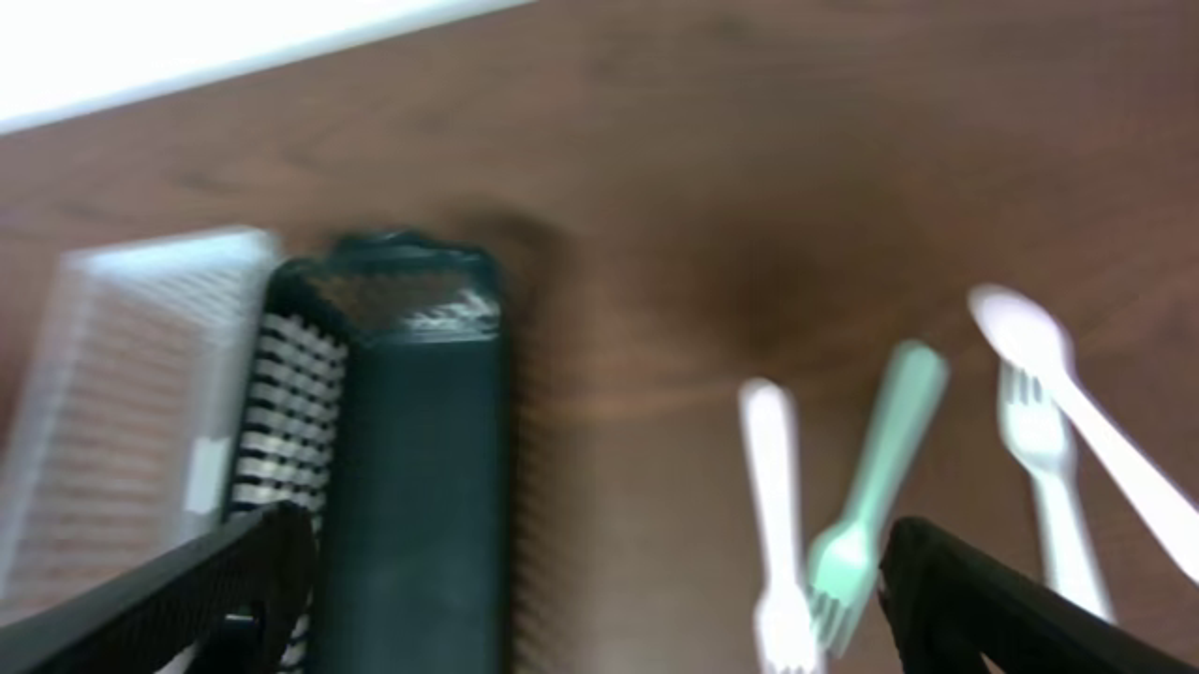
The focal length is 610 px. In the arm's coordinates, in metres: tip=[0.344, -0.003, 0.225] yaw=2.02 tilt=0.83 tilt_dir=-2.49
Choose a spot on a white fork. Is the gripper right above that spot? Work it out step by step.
White fork: at (772, 403)
Spot straight below the gripper: (691, 571)
Error right in the image ≈ 0.047 m
Error up in the image ≈ 0.086 m
Image right, in the arm's axes = (cos(yaw), sin(yaw)) = (cos(2.02), sin(2.02)) = (-0.434, 0.901)
Image up, in the arm's axes = (-sin(yaw), cos(yaw)) = (-0.901, -0.434)
Move = error right · image right + error up · image up = 0.047 · (-0.434, 0.901) + 0.086 · (-0.901, -0.434) = (-0.098, 0.005) m
Target = tip + move = (0.344, -0.003) + (-0.098, 0.005) = (0.246, 0.002) m
Distance to move = √((-0.098)² + 0.005²) = 0.098 m
Lined up (within 0.02 m)? 0.098 ≥ 0.02, so no
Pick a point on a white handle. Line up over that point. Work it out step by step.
White handle: at (1072, 571)
Spot straight below the gripper: (691, 571)
Error right in the image ≈ 0.174 m
Error up in the image ≈ 0.001 m
Image right, in the arm's axes = (cos(yaw), sin(yaw)) = (cos(2.02), sin(2.02)) = (-0.434, 0.901)
Image up, in the arm's axes = (-sin(yaw), cos(yaw)) = (-0.901, -0.434)
Move = error right · image right + error up · image up = 0.174 · (-0.434, 0.901) + 0.001 · (-0.901, -0.434) = (-0.076, 0.156) m
Target = tip + move = (0.344, -0.003) + (-0.076, 0.156) = (0.268, 0.153) m
Distance to move = √((-0.076)² + 0.156²) = 0.174 m
Lined up already (within 0.02 m)? 0.174 ≥ 0.02, so no
